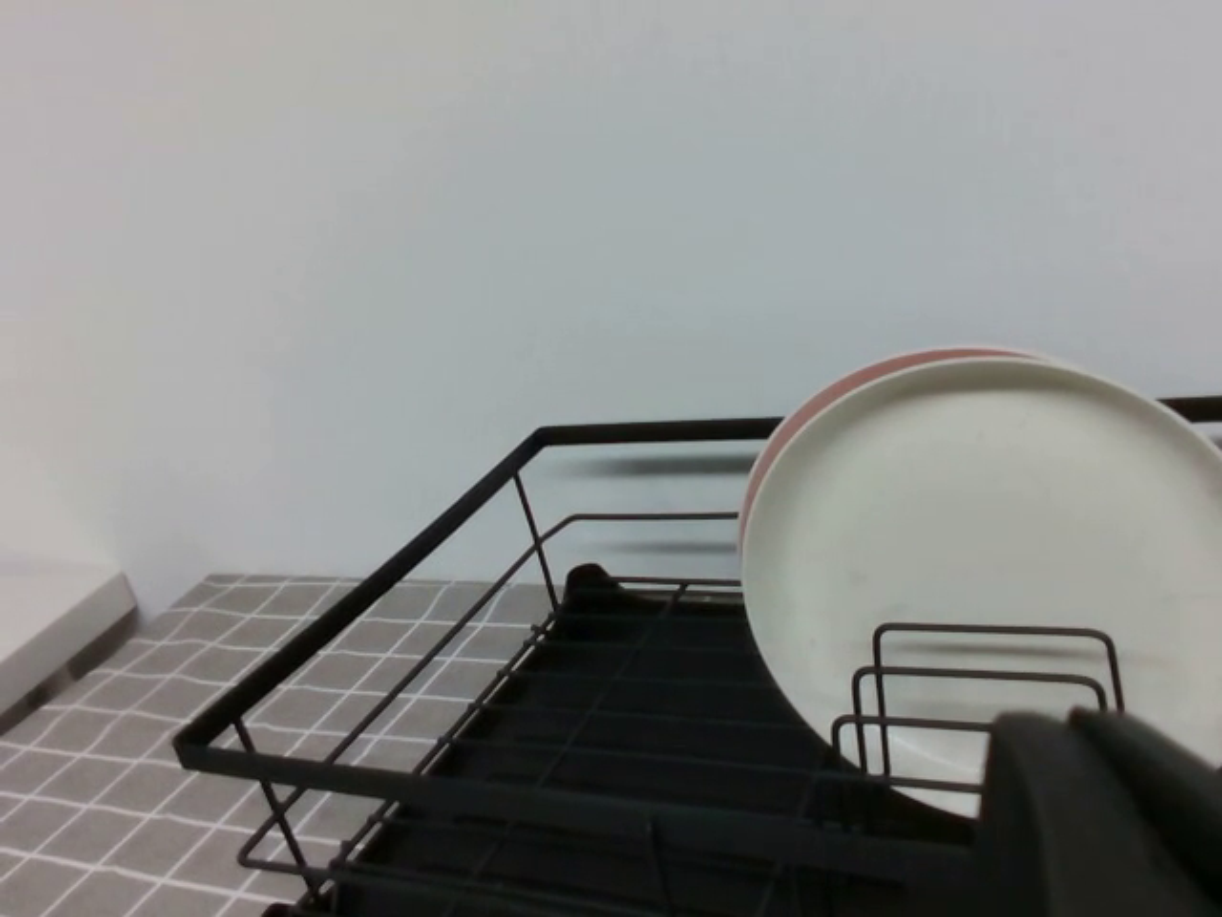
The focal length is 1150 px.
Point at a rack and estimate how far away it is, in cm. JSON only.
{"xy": [631, 772], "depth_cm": 53.1}
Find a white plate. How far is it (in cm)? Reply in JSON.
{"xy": [995, 488], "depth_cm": 41.7}
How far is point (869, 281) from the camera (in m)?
0.56
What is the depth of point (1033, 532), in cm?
41.7
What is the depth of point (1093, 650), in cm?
41.7
